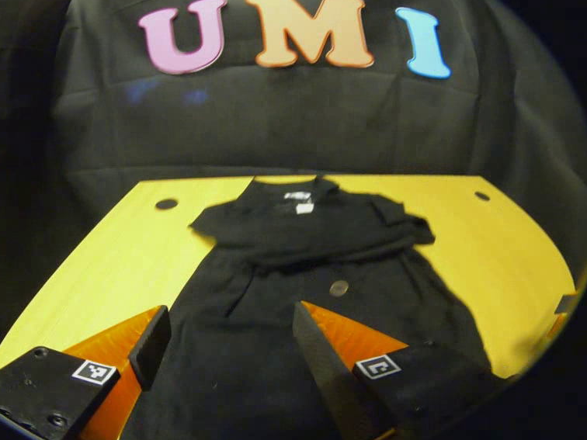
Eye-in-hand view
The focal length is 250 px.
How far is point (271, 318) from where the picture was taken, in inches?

about 9.2 in

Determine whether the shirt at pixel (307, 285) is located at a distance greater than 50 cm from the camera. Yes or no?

no

